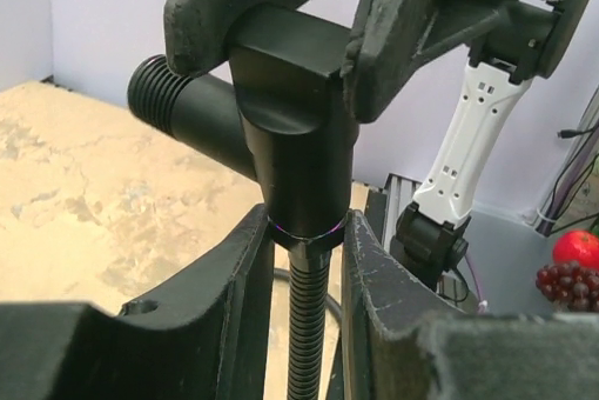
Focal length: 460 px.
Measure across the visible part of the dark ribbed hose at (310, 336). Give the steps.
True size: about 1.1 cm
Edges: (291, 336), (323, 336)
Size in pixels = 323 - 291 = 32 px
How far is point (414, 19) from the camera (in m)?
0.083
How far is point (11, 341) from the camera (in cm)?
3.1
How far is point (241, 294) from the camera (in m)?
0.083
